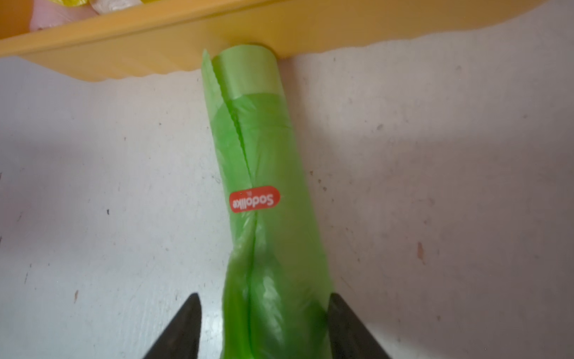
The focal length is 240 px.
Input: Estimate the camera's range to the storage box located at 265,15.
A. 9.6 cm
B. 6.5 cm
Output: A
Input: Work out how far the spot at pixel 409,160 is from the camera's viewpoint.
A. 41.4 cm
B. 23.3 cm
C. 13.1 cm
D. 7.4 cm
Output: C
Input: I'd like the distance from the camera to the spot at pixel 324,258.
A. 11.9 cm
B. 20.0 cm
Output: A
